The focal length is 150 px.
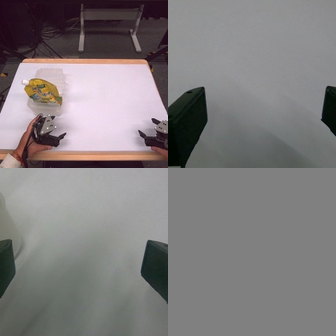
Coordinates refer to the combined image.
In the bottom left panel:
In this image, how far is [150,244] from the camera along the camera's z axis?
93 mm

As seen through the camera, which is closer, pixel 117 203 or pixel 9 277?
pixel 9 277

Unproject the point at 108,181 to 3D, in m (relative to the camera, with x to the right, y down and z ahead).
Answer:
(0.028, -0.082, 0.180)

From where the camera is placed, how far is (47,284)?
0.124 meters

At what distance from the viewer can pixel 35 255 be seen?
0.139m

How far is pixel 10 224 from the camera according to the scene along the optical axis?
0.491 feet

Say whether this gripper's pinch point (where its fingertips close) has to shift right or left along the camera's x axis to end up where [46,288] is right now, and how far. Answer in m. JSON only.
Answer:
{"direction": "left", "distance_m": 0.025}

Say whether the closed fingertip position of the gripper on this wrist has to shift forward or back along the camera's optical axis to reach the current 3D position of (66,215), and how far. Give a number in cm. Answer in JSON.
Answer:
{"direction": "forward", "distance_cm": 5.2}

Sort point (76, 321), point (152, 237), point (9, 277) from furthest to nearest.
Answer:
point (152, 237)
point (76, 321)
point (9, 277)

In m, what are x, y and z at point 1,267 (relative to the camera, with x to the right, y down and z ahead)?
(-0.044, 0.008, 0.077)

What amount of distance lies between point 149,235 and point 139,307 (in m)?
0.064

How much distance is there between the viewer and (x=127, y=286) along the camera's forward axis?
0.119 meters

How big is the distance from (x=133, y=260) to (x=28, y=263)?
91mm

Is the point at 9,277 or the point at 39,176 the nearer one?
the point at 9,277

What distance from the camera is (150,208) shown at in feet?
0.510

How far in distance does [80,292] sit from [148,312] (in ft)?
0.161

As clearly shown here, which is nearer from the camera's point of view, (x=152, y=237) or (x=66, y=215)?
(x=152, y=237)

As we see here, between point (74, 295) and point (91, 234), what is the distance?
0.058 meters

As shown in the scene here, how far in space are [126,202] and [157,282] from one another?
0.099 metres

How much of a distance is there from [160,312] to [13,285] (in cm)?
11.5

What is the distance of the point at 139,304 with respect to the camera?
11.2cm

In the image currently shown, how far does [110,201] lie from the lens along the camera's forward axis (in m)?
0.164

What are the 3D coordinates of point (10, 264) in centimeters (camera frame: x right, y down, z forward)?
(-4.5, 0.7, 8.8)

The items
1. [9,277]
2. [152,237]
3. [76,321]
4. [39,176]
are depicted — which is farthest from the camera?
[39,176]

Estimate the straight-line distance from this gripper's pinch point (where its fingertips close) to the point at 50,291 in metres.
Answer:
0.044

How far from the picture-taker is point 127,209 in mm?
157

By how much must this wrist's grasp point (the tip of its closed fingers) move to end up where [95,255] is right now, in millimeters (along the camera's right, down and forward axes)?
(16, 7, 27)
